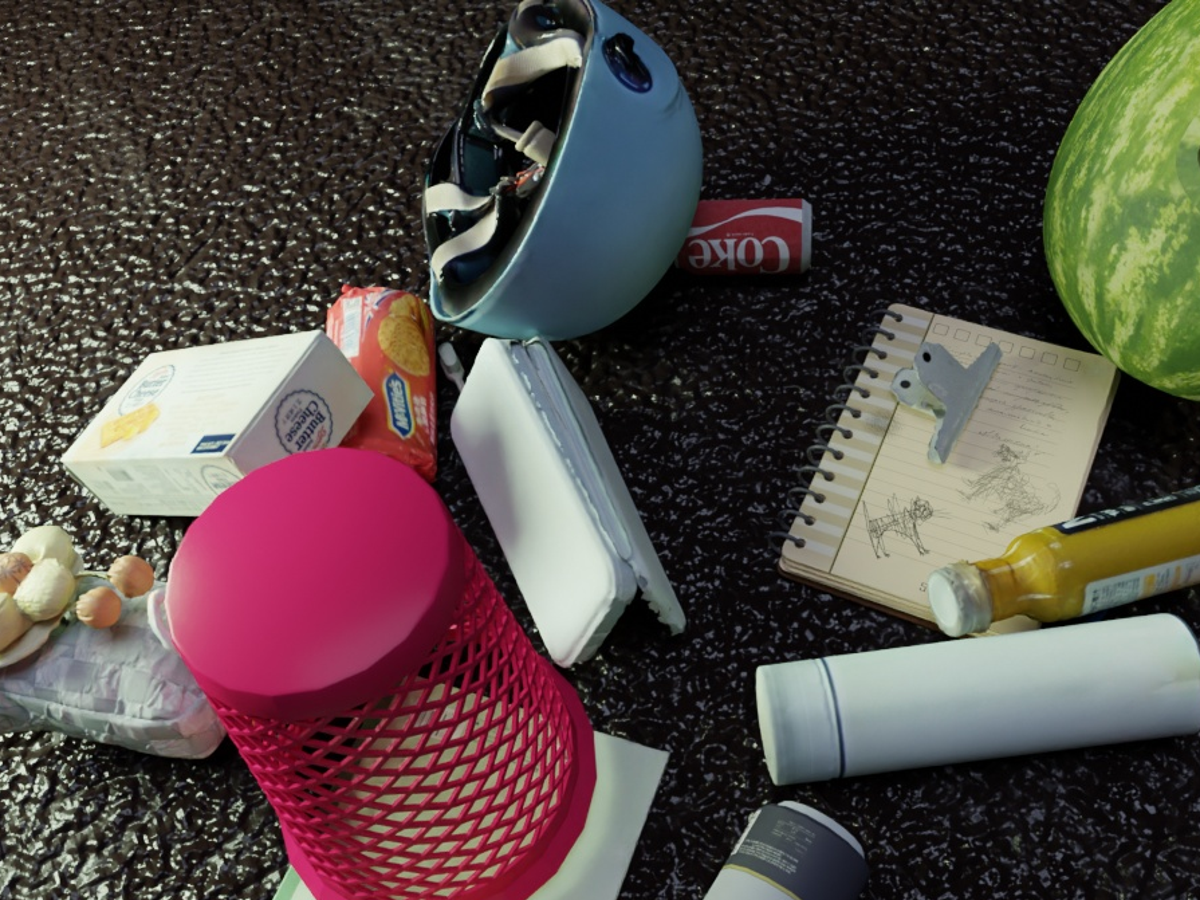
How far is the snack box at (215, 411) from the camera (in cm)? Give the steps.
Endpoints: (78, 481), (340, 350)
Physical size ≈ 18.8 cm
Apparent size = √((340 - 78)² + (481 - 350)²) = 293 px
Focal length ≈ 1230 px
Distance from the camera = focal length · physical size / apparent size = 1230 · 18.8 / 293 = 78.9 cm
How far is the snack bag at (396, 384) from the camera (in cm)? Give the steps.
Endpoints: (347, 285), (430, 480)
Physical size ≈ 14.4 cm
Apparent size = √((430 - 347)² + (480 - 285)²) = 212 px
Distance from the camera = focal length · physical size / apparent size = 1230 · 14.4 / 212 = 83.5 cm
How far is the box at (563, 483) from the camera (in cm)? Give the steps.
Endpoints: (446, 345), (586, 661)
Physical size ≈ 21.4 cm
Apparent size = √((586 - 446)² + (661 - 345)²) = 346 px
Distance from the camera = focal length · physical size / apparent size = 1230 · 21.4 / 346 = 76.1 cm
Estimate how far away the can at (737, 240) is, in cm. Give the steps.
Endpoints: (685, 239), (811, 239)
Physical size ≈ 9.2 cm
Apparent size = 811 - 685 = 126 px
Distance from the camera = focal length · physical size / apparent size = 1230 · 9.2 / 126 = 89.8 cm
